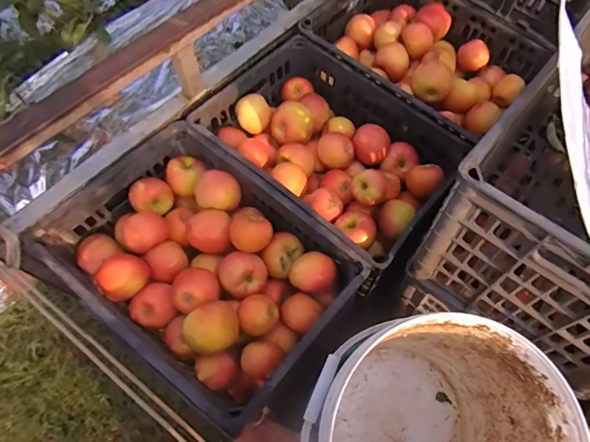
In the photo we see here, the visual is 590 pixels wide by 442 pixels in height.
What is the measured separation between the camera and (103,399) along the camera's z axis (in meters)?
1.35

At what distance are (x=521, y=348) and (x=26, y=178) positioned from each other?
1.84 meters

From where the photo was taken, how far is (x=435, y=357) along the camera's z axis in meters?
0.56

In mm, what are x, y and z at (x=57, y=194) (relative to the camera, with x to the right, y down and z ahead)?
(-399, -41, 742)

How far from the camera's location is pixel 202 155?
85.4 cm

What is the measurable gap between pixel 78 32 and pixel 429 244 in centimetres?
118.8

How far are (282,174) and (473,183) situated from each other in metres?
0.44

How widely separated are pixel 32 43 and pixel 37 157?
1.804 feet

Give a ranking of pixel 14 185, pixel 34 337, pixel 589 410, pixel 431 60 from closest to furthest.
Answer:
pixel 589 410
pixel 431 60
pixel 34 337
pixel 14 185

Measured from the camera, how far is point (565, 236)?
375 mm

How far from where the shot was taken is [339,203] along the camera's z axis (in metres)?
0.76

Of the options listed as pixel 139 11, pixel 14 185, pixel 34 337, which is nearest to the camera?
pixel 34 337

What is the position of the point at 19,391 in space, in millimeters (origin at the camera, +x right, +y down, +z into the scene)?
(-875, 557, 1367)

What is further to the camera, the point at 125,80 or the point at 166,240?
the point at 166,240

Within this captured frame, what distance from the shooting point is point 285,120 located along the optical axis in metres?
0.85

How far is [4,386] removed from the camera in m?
1.38

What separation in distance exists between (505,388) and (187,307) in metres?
0.50

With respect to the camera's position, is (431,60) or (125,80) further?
(431,60)

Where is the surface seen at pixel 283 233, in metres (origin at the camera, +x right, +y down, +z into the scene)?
(-0.016, 0.026, 0.764)

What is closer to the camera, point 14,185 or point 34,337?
point 34,337

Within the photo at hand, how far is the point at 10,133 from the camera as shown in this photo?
0.62 metres

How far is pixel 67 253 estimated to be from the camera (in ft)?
2.49

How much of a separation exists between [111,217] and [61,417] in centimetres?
90.1
